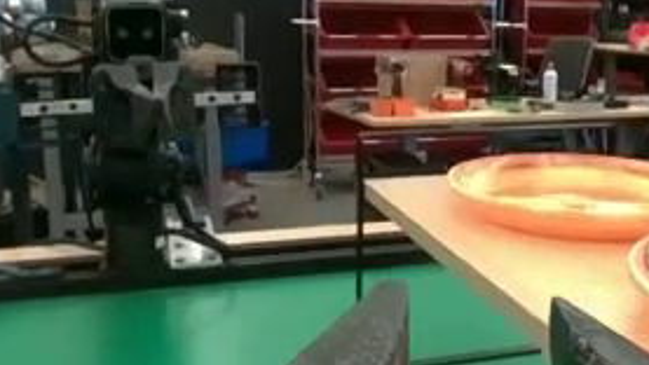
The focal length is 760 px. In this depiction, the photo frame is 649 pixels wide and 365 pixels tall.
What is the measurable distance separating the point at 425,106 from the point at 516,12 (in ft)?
3.497

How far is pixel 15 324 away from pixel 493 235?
44.8 cm

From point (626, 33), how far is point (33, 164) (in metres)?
2.943

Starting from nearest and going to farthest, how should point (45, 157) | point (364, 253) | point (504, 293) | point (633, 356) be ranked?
point (633, 356)
point (504, 293)
point (364, 253)
point (45, 157)

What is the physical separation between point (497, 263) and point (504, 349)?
26.3cm

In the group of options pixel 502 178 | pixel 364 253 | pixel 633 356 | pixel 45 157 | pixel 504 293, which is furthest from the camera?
pixel 45 157

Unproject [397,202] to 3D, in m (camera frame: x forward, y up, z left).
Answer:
(0.465, -0.012, -0.046)

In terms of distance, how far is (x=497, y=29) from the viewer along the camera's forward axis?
393.2cm

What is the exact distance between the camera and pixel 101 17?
598 millimetres

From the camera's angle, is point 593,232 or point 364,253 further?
point 364,253

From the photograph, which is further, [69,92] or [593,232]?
[69,92]

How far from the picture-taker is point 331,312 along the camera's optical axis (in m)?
0.676

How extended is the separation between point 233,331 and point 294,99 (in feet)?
12.626

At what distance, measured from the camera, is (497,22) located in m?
4.015

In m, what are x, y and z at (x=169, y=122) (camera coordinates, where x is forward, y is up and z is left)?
(0.547, 0.042, 0.108)

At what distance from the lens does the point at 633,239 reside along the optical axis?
367mm

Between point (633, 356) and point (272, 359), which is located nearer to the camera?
point (633, 356)

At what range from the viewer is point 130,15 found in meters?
0.599

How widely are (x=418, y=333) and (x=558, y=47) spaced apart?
10.636 feet

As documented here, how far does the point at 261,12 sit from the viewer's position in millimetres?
4371

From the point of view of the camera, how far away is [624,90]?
380.0 cm

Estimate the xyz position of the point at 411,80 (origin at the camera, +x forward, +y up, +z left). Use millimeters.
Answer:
(3386, 458, -396)

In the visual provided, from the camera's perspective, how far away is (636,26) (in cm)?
385.8
